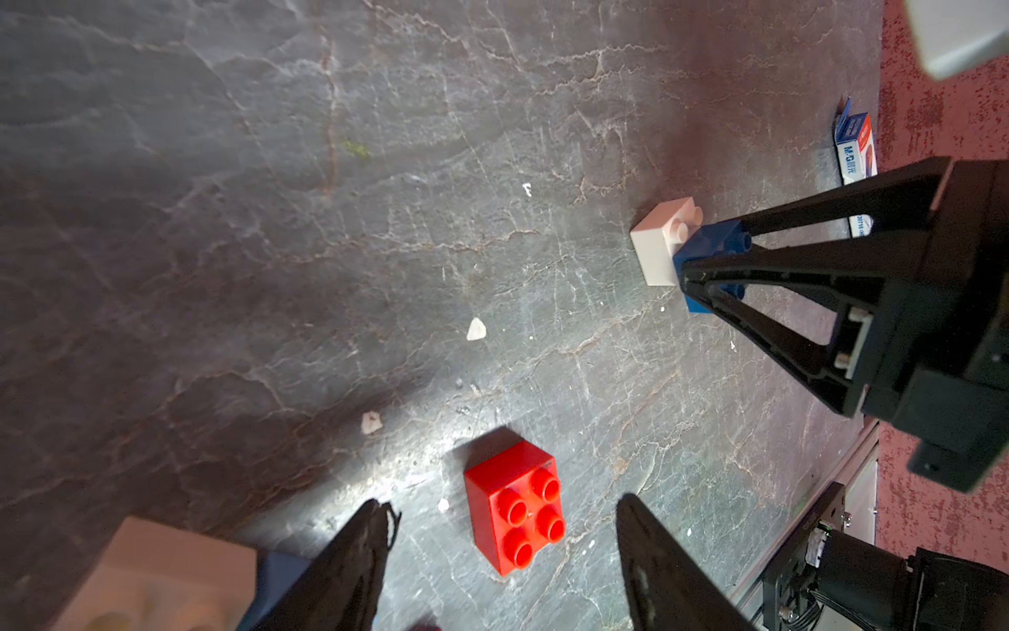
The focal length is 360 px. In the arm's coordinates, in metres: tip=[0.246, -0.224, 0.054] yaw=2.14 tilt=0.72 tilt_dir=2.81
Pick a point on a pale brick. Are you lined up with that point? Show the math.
Pale brick: pixel (160, 579)
Where the gripper would land if lowered straight down: (433, 454)
Error right in the image ≈ -0.073 m
Error up in the image ≈ -0.002 m
Image right, in the arm's axes = (cos(yaw), sin(yaw)) = (cos(2.14), sin(2.14)) = (-0.539, 0.842)
Image up, in the arm's axes = (-sin(yaw), cos(yaw)) = (-0.842, -0.539)
Move = error right · image right + error up · image up = -0.073 · (-0.539, 0.842) + (-0.002) · (-0.842, -0.539) = (0.041, -0.060) m
Goal = tip + move = (0.246, -0.224) + (0.041, -0.060) = (0.287, -0.284) m
Length of the move = √(0.041² + (-0.060)²) = 0.073 m
Lined up (within 0.02 m)? 0.073 ≥ 0.02, so no
